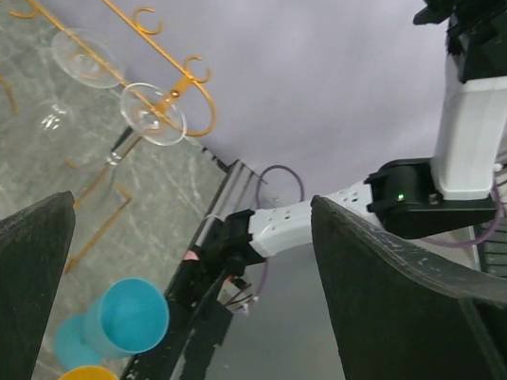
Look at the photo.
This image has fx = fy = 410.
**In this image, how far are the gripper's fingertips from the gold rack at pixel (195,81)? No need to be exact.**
Approx. 13 inches

